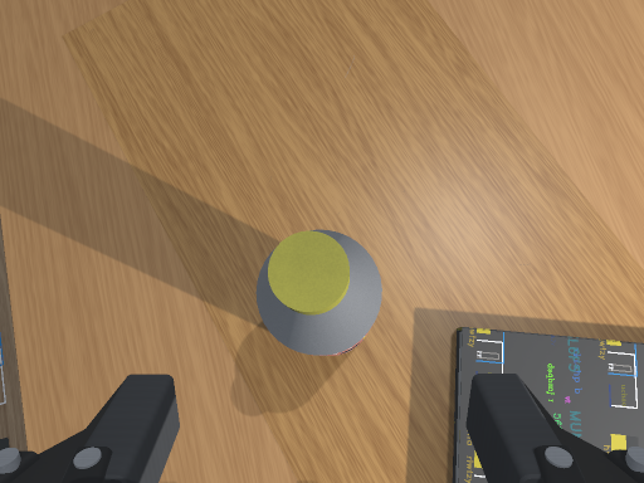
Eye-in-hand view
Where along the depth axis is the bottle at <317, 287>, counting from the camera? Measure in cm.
Approx. 17.1 centimetres.
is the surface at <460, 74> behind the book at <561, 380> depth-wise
Yes.
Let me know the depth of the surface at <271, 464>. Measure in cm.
Approx. 32.2 centimetres.
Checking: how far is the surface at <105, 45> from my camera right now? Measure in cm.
Approx. 40.9 centimetres.
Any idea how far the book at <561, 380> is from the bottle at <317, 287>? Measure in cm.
Approx. 21.9 centimetres.
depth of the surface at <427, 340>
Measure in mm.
Approx. 334 millimetres.
